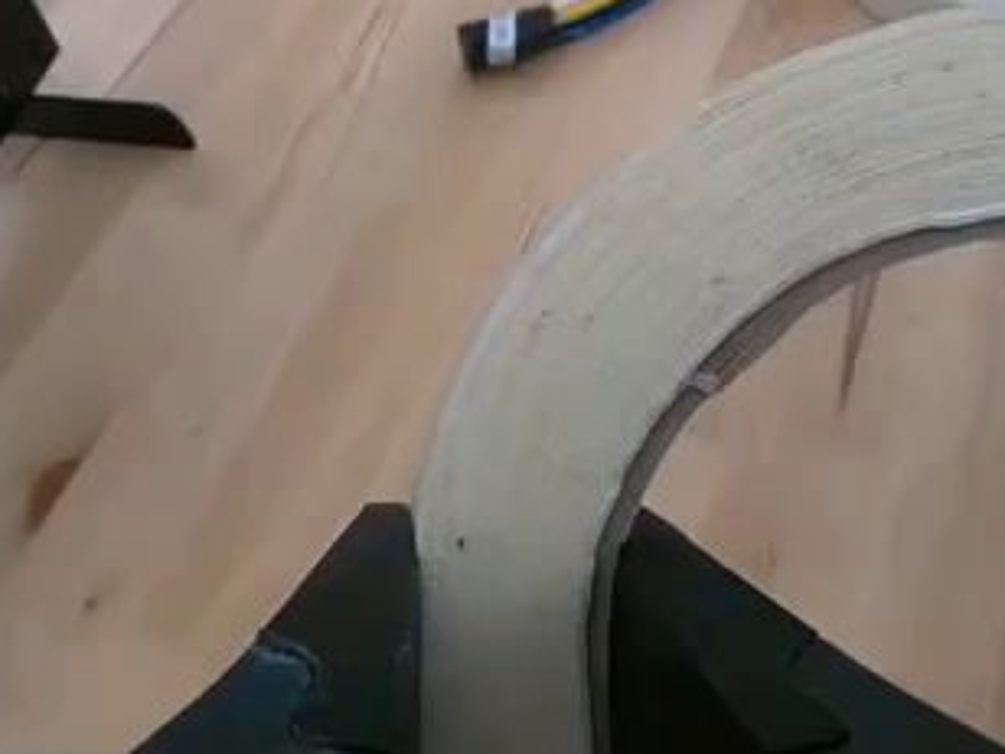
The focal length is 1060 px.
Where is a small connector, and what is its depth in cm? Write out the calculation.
Location: (500, 40)
Endpoints: (460, 51), (555, 27)
Apparent size = sqrt((555 - 460)^2 + (51 - 27)^2) = 98 px
Actual size: about 3.5 cm
Distance from the camera = focal length * actual size / apparent size = 1060 * 3.5 / 98 = 37.9 cm
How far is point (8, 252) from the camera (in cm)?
37.6
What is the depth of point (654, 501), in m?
0.286
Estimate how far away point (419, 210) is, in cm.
35.7
